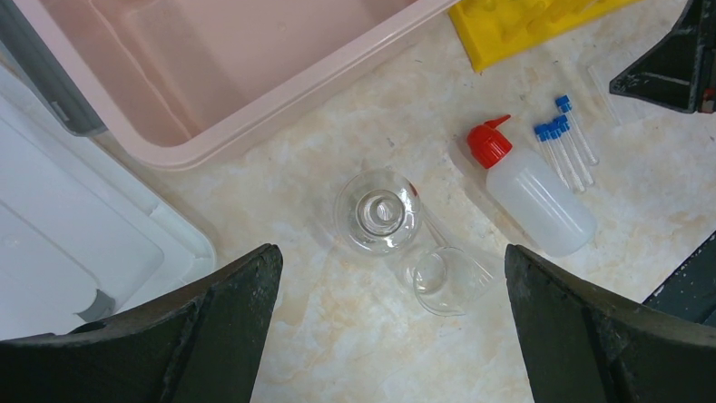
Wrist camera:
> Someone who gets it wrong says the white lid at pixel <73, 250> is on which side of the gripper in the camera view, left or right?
right
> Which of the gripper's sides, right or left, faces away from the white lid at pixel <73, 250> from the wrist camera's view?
right
